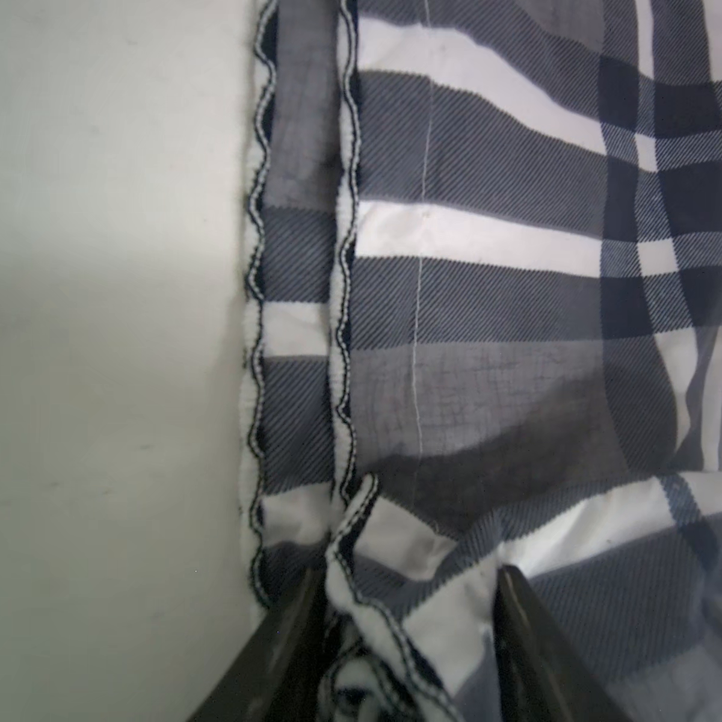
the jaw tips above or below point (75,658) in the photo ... Above
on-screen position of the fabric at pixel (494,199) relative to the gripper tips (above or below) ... Above
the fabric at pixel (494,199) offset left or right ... Right 2.5 cm
